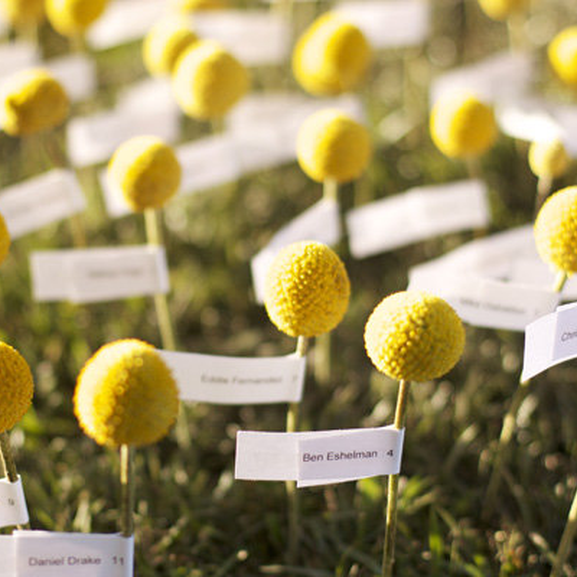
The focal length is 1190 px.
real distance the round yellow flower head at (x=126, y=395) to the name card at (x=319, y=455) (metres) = 0.074
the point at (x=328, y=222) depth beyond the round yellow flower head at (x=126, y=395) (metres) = 0.144
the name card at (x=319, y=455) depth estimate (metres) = 0.380
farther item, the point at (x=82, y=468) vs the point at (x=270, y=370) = point at (x=82, y=468)
